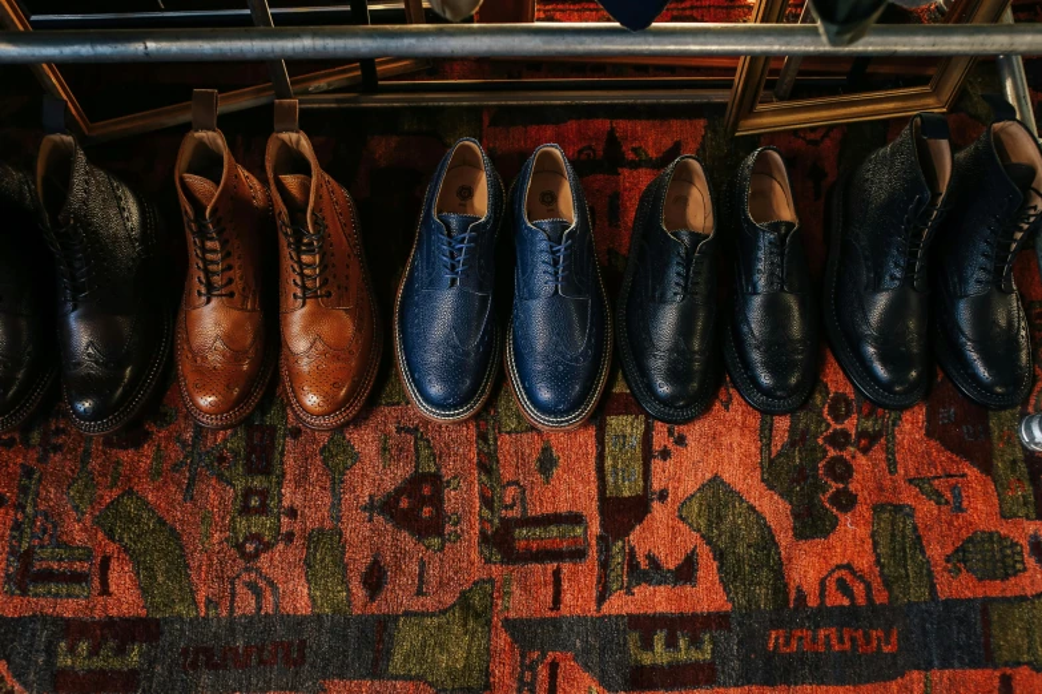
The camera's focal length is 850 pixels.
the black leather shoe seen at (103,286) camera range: 81.3 cm
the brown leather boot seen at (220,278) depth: 81.4 cm
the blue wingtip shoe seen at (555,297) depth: 82.5 cm
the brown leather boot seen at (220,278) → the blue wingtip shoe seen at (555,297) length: 32.4 cm
